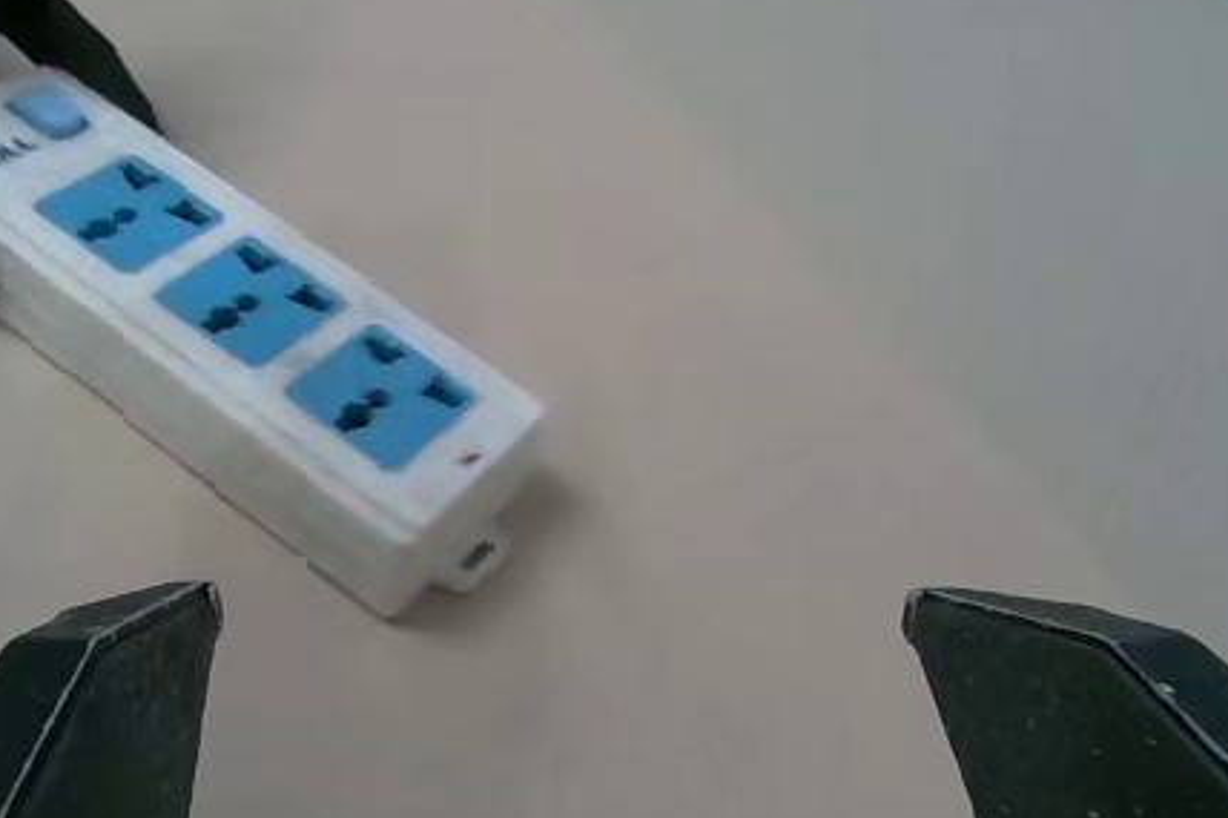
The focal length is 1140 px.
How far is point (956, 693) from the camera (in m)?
0.095
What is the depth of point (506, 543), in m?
0.286
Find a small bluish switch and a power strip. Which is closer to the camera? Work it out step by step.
Small bluish switch: at (47, 107), depth ≈ 30.0 cm
Power strip: at (334, 417), depth ≈ 25.8 cm
Compare the depths: 25.8 < 30.0
Closer to the camera: power strip
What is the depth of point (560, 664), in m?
0.272
